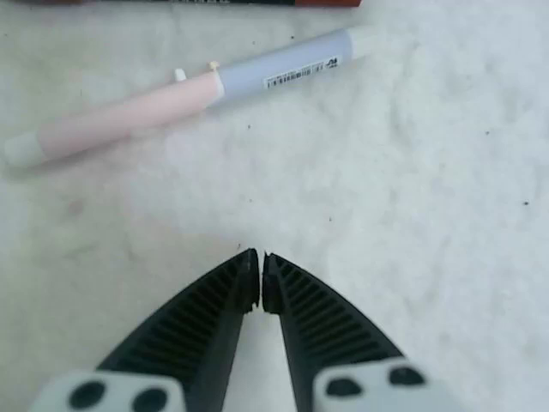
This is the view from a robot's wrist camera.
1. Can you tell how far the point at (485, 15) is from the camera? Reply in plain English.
The depth of the point at (485, 15) is 16.2 centimetres.
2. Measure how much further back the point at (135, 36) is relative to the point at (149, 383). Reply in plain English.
Seen from the camera, the point at (135, 36) lies further off than the point at (149, 383) by about 8.5 centimetres.
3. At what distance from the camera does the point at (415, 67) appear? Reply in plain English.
In this image, the depth of the point at (415, 67) is roughly 16.1 centimetres.
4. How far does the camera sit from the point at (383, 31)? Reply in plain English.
From the look of it, the point at (383, 31) is 16.2 centimetres from the camera.
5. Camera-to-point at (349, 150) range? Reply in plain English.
The estimated depth of the point at (349, 150) from the camera is 15.6 centimetres.
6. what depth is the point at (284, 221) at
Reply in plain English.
Looking through the camera, the point at (284, 221) is about 15.2 centimetres away.
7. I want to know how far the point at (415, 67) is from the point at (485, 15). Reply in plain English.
The distance separating the point at (415, 67) and the point at (485, 15) is roughly 3.7 centimetres.
